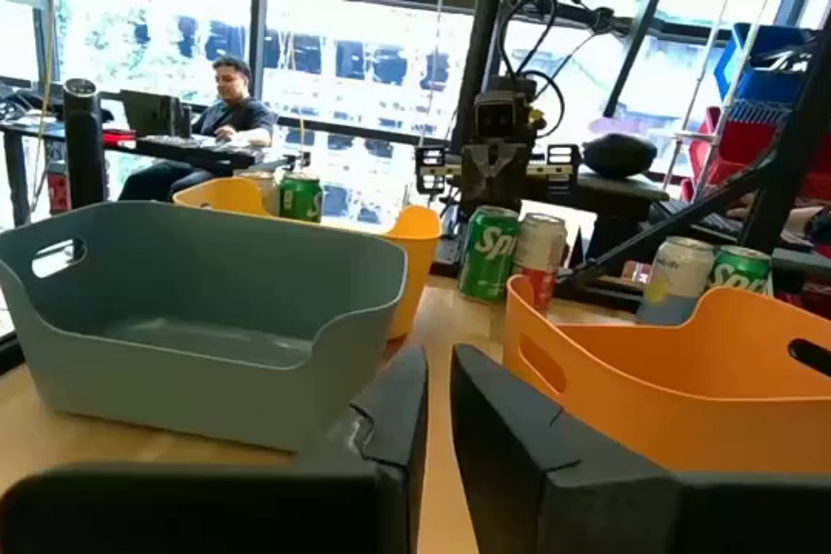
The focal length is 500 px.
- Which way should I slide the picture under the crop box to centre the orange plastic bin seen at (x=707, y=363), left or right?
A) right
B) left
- B)
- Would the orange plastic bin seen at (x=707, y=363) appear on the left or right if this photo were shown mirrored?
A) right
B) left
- B)
